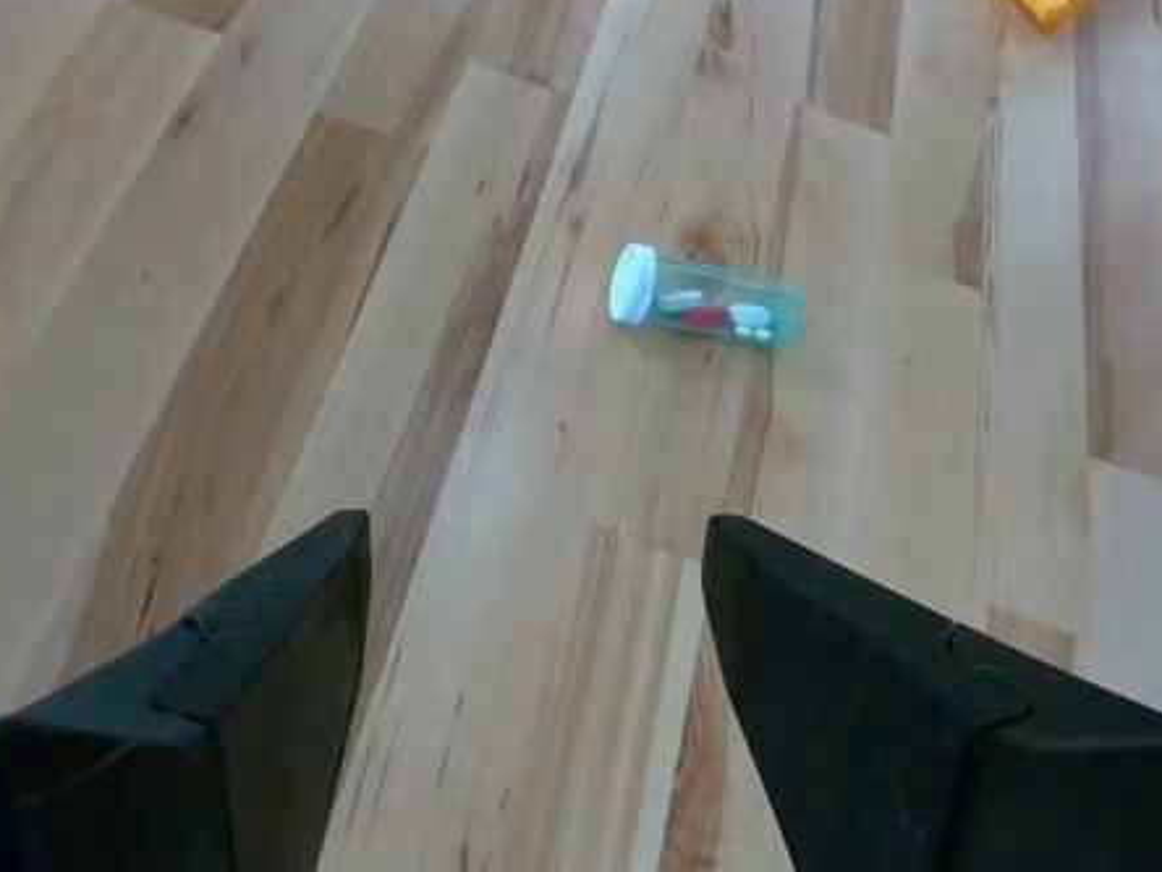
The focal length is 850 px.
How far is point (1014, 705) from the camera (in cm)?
6.1
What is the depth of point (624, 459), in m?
0.27
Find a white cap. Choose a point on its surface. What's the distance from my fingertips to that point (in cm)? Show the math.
Where the fingertips would meet: at (555, 556), depth ≈ 11.0 cm
White cap: at (637, 265), depth ≈ 28.1 cm
Ahead = object depth − fingertip depth = 28.1 − 11.0 = 17.1 cm
Right of the fingertips ≈ 4.3 cm
Down from the fingertips ≈ -6.6 cm
Distance = √(ahead² + right² + down²) = √(17.1² + 4.3² + (-6.6)²) = 18.8 cm
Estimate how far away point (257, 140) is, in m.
0.30
